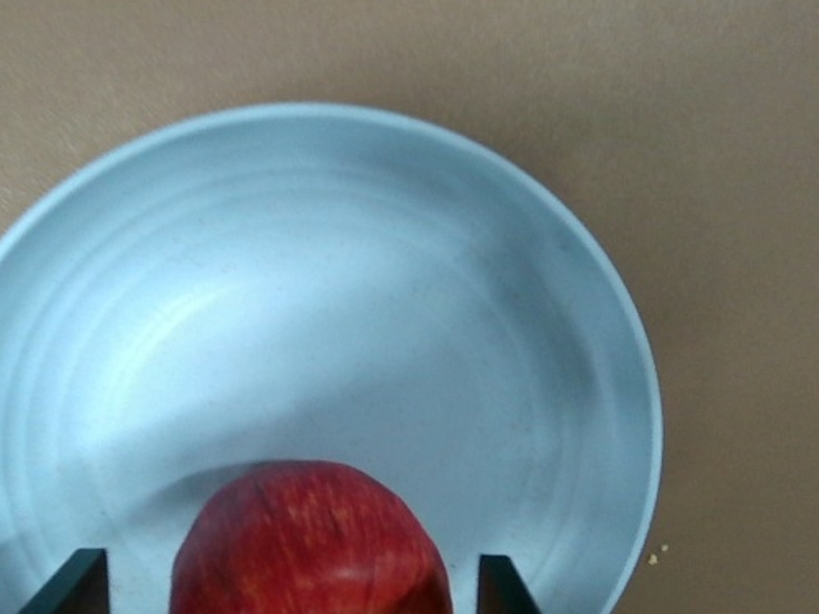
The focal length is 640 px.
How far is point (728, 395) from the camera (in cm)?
20.8
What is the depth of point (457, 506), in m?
0.20
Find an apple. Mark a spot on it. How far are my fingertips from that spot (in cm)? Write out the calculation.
Where the fingertips would meet: pixel (294, 592), depth ≈ 16.4 cm
Apple: pixel (312, 600), depth ≈ 13.3 cm
Ahead = object depth - fingertip depth = 13.3 - 16.4 = -3.1 cm
Right of the fingertips ≈ 0.6 cm
Down from the fingertips ≈ -1.0 cm
Total distance = √(ahead² + right² + down²) = √((-3.1)² + 0.6² + (-1.0)²) = 3.3 cm
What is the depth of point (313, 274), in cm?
17.7
